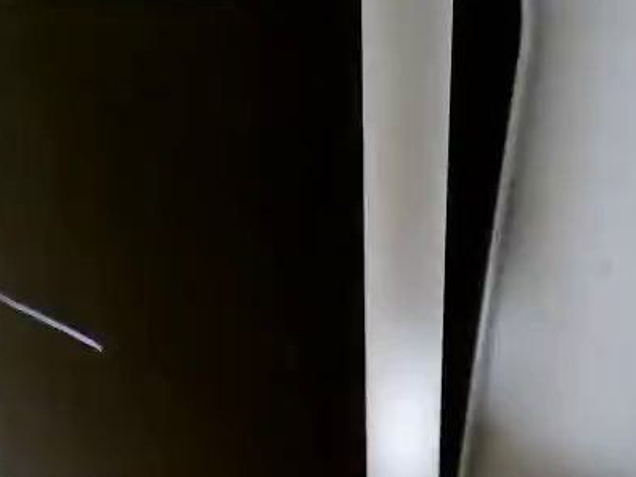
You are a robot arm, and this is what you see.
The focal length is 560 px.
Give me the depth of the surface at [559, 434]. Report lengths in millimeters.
About 80 mm.
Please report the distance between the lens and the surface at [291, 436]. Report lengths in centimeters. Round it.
The depth is 11 cm.
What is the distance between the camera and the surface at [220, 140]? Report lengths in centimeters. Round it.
Estimated at 11 cm.
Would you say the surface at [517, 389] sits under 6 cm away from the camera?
No
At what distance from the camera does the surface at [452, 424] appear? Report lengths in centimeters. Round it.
That's 9 cm.
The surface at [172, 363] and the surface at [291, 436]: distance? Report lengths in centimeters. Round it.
~4 cm
